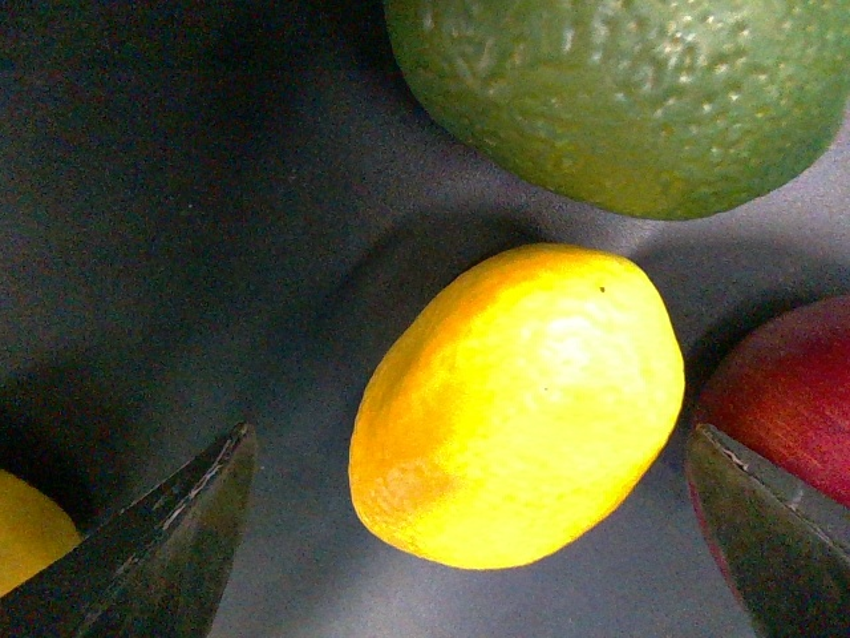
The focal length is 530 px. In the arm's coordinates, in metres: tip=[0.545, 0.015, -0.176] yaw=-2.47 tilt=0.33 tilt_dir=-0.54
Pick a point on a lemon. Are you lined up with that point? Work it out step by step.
Lemon: pixel (518, 406)
Where the gripper would land: (466, 444)
Error right in the image ≈ 0.009 m
Error up in the image ≈ 0.010 m
Image right, in the arm's axes = (cos(yaw), sin(yaw)) = (cos(-2.47), sin(-2.47)) = (-0.783, -0.622)
Image up, in the arm's axes = (-sin(yaw), cos(yaw)) = (0.622, -0.783)
Move = error right · image right + error up · image up = 0.009 · (-0.783, -0.622) + 0.010 · (0.622, -0.783) = (-0.001, -0.013) m
Goal = tip + move = (0.545, 0.015) + (-0.001, -0.013) = (0.544, 0.002) m
Length of the move = √((-0.001)² + (-0.013)²) = 0.013 m
Lined up (within 0.02 m)? 0.013 < 0.02, so yes
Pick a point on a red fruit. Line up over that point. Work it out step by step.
Red fruit: pixel (784, 399)
Where the gripper would land: (466, 444)
Error right in the image ≈ 0.057 m
Error up in the image ≈ 0.011 m
Image right, in the arm's axes = (cos(yaw), sin(yaw)) = (cos(-2.47), sin(-2.47)) = (-0.783, -0.622)
Image up, in the arm's axes = (-sin(yaw), cos(yaw)) = (0.622, -0.783)
Move = error right · image right + error up · image up = 0.057 · (-0.783, -0.622) + 0.011 · (0.622, -0.783) = (-0.038, -0.044) m
Goal = tip + move = (0.545, 0.015) + (-0.038, -0.044) = (0.507, -0.029) m
Length of the move = √((-0.038)² + (-0.044)²) = 0.058 m
Lined up before moving (within 0.02 m)? 0.058 ≥ 0.02, so no
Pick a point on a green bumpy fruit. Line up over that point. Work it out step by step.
Green bumpy fruit: pixel (624, 93)
Where the gripper would land: (466, 444)
Error right in the image ≈ 0.019 m
Error up in the image ≈ 0.060 m
Image right, in the arm's axes = (cos(yaw), sin(yaw)) = (cos(-2.47), sin(-2.47)) = (-0.783, -0.622)
Image up, in the arm's axes = (-sin(yaw), cos(yaw)) = (0.622, -0.783)
Move = error right · image right + error up · image up = 0.019 · (-0.783, -0.622) + 0.060 · (0.622, -0.783) = (0.022, -0.059) m
Goal = tip + move = (0.545, 0.015) + (0.022, -0.059) = (0.567, -0.044) m
Length of the move = √(0.022² + (-0.059)²) = 0.063 m
Lined up before moving (within 0.02 m)? 0.063 ≥ 0.02, so no
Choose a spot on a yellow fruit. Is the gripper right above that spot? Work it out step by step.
Yellow fruit: pixel (27, 532)
Where the gripper would land: (466, 444)
Error right in the image ≈ -0.114 m
Error up in the image ≈ -0.041 m
Image right, in the arm's axes = (cos(yaw), sin(yaw)) = (cos(-2.47), sin(-2.47)) = (-0.783, -0.622)
Image up, in the arm's axes = (-sin(yaw), cos(yaw)) = (0.622, -0.783)
Move = error right · image right + error up · image up = -0.114 · (-0.783, -0.622) + (-0.041) · (0.622, -0.783) = (0.064, 0.103) m
Goal = tip + move = (0.545, 0.015) + (0.064, 0.103) = (0.609, 0.118) m
Length of the move = √(0.064² + 0.103²) = 0.121 m
Lined up (within 0.02 m)? 0.121 ≥ 0.02, so no
